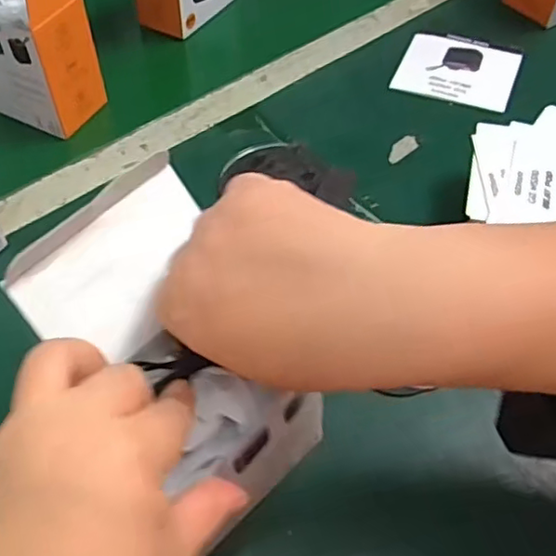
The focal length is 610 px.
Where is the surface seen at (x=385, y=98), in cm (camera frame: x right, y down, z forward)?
(9.6, -16.4, 55.9)

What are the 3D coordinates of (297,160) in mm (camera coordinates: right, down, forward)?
(16, -97, 502)

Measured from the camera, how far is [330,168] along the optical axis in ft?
1.635

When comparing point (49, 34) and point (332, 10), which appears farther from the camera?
point (332, 10)

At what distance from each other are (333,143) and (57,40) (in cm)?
24.3

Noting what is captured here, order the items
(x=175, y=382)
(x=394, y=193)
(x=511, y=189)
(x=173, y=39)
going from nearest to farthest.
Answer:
(x=175, y=382) → (x=511, y=189) → (x=394, y=193) → (x=173, y=39)

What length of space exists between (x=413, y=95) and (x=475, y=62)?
2.81 inches

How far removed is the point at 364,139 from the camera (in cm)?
52.7

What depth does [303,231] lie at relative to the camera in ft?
0.714

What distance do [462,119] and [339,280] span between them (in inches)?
14.64

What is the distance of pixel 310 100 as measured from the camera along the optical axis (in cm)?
55.6

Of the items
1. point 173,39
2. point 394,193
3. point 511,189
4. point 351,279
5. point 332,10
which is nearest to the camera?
point 351,279

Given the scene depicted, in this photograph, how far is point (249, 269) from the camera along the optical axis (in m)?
0.221

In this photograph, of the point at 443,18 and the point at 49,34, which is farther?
the point at 443,18

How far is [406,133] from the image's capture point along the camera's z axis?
1.734 feet

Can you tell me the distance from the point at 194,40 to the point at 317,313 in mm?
504

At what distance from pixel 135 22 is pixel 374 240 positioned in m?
0.518

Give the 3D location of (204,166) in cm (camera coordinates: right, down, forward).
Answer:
(-6.1, -9.1, 49.3)

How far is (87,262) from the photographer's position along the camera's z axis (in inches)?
10.44

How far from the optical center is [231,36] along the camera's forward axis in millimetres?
676

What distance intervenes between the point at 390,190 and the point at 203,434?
289 mm

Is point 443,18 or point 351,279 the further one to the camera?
point 443,18

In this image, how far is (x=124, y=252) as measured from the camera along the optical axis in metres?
0.272
